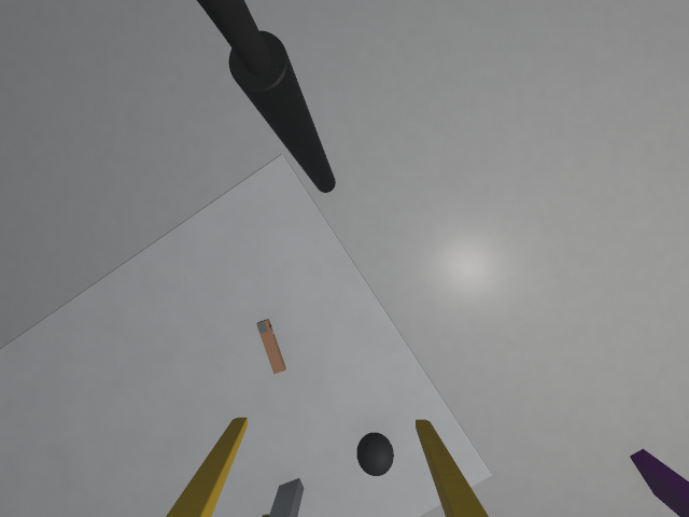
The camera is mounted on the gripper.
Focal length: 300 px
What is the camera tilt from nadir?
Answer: 4 deg
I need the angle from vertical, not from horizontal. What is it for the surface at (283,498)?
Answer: 0 deg
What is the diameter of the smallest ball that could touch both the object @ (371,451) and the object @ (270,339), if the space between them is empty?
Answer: 0.159 metres
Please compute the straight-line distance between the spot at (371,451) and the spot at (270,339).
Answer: 0.224 metres
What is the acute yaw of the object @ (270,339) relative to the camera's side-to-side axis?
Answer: 71 deg
